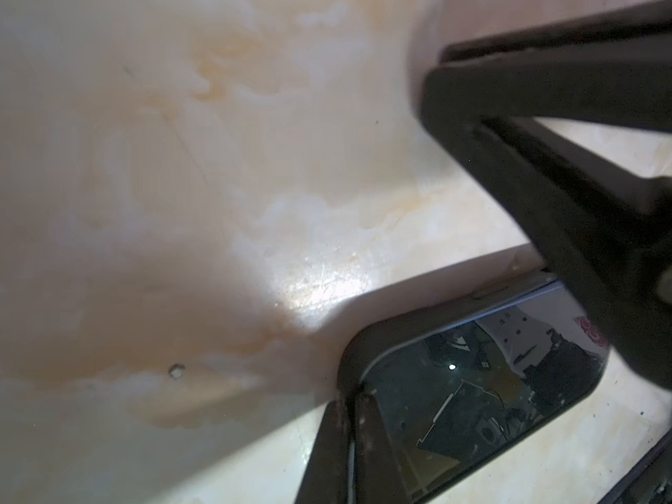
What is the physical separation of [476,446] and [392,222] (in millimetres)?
96

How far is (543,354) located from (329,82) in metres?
0.134

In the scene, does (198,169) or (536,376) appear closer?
(198,169)

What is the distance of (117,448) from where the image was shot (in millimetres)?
81

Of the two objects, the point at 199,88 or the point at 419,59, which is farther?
the point at 419,59

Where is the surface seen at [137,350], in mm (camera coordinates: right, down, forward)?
(-42, 19, 76)

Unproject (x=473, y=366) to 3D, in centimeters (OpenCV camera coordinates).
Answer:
(4.8, 3.7, 12.2)

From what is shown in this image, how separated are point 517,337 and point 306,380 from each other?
0.083 meters

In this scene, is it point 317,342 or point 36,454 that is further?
point 317,342

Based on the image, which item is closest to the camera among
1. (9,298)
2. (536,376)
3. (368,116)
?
(9,298)

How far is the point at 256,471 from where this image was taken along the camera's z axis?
4.05 inches

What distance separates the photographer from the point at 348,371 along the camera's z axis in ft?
0.331

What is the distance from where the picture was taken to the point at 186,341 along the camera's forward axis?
0.081 metres

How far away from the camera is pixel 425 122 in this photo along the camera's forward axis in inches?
3.57

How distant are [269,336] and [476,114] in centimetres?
7.2

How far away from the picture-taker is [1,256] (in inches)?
2.39

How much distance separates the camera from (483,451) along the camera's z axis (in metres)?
0.142

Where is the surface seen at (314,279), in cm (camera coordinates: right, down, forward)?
(-0.5, 0.6, 9.2)

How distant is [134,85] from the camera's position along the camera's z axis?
2.40 inches

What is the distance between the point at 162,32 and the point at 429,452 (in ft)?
0.446

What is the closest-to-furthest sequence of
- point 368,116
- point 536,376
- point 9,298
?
1. point 9,298
2. point 368,116
3. point 536,376

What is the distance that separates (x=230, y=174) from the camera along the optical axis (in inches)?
2.89

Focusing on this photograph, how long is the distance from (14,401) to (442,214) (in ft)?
0.352
